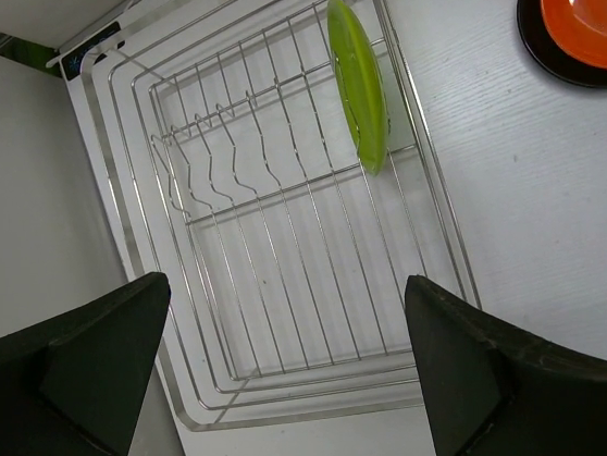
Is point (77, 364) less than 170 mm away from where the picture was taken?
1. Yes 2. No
1.
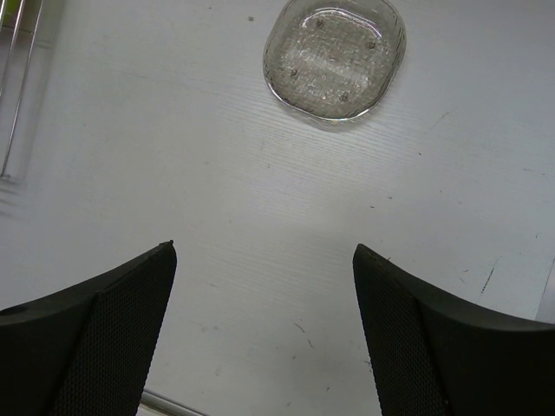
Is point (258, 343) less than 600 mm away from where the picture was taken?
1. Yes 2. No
1.
